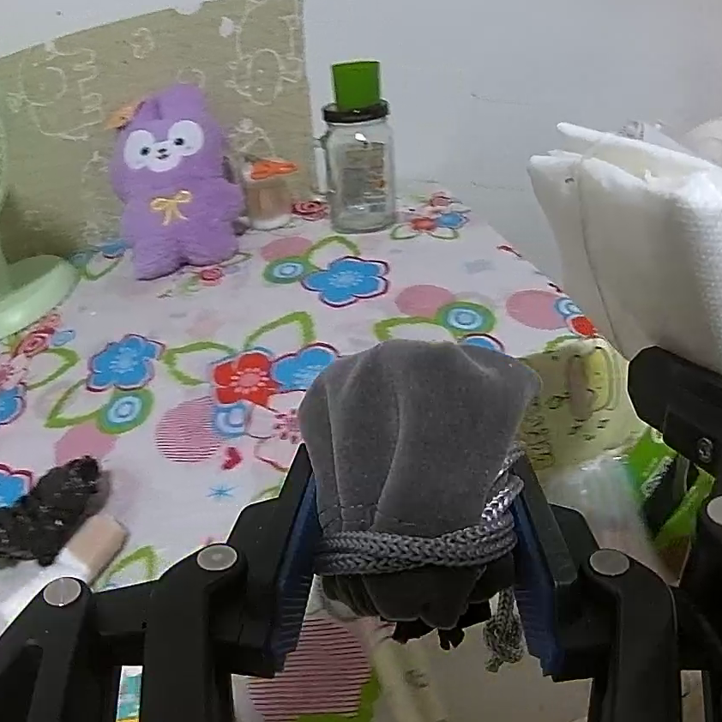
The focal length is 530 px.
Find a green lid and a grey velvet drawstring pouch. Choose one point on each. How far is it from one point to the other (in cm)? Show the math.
Green lid: pixel (357, 84), depth ≈ 50.0 cm
Grey velvet drawstring pouch: pixel (416, 454), depth ≈ 8.4 cm
Difference across the image ≈ 27.0 cm
Depth difference = 50.0 - 8.4 = 41.6 cm
Straight-line distance = √(difference across the image² + depth difference²) = √(27.0² + 41.6²) = 49.6 cm
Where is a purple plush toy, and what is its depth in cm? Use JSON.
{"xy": [176, 183], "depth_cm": 50.4}
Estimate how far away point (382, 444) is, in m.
0.09
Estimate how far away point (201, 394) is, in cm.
36.9
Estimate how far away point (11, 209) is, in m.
0.54
